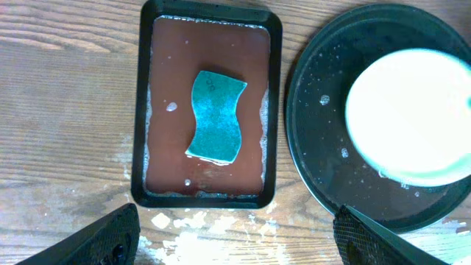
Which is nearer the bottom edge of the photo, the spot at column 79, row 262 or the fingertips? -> the spot at column 79, row 262
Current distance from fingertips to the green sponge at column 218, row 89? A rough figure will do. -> 25 centimetres
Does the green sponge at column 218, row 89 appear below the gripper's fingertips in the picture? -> no
